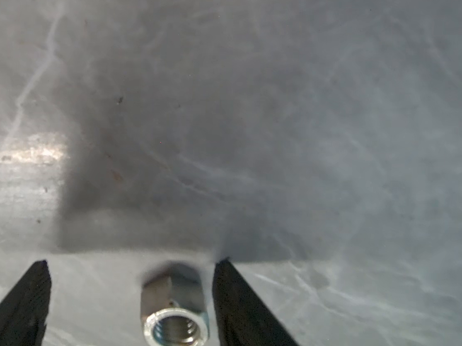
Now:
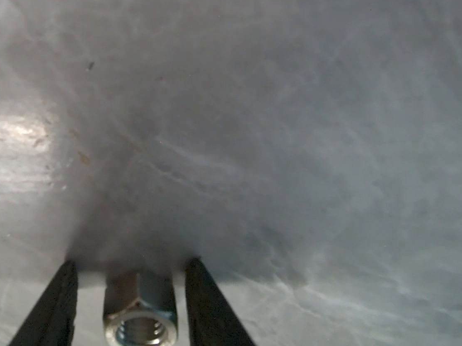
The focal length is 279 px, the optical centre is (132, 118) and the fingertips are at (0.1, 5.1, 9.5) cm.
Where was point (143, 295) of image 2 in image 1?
[176, 297]
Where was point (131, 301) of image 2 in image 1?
[165, 302]
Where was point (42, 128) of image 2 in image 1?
[82, 153]
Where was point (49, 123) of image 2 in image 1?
[87, 148]
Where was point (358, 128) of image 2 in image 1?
[360, 137]
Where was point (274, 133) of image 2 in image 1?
[283, 146]
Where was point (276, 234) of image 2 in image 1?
[294, 237]
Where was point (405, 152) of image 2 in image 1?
[407, 156]
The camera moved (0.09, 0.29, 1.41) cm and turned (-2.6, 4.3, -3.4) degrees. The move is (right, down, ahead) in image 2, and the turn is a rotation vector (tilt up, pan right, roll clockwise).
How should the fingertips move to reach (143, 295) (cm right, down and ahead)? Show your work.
Same point in image 1: (176, 297)
Lens distortion: small, but non-square pixels can throw off triangulation
Depth ≈ 8.8 cm
Right of the camera ≈ 0.4 cm
Down from the camera ≈ 5.2 cm
From the fingertips = (right, down, depth) − fingertips = (0.4, 5.2, 8.8) − (0.1, 5.1, 9.5) = (0.3, 0.1, -0.7) cm
Would closing now pinch that exact spot? yes
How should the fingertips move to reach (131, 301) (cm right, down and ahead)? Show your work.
Same point in image 1: (165, 302)
Lens distortion: small
With the camera's turn undone = (165, 302) rotated by (2.6, -4.3, 3.4) degrees = (133, 285)
Shift in y = 285 − 301 = -16 px
Pixels from centre = 285 − 118 = 167 px
Depth = (focal length × move down − pixels from centre × move ahead) / shift = (279 × 0.29 − 167 × 1.41) / (-16) = (80.91 − 235.47) / (-16) = -154.56 / (-16) = 9.7 cm
Right of the camera ≈ 0.0 cm
Down from the camera ≈ 5.9 cm
From the fingertips = (right, down, depth) − fingertips = (0.0, 5.9, 9.7) − (0.1, 5.1, 9.5) = (-0.1, 0.8, 0.2) cm
Would closing now pinch that exact spot? yes
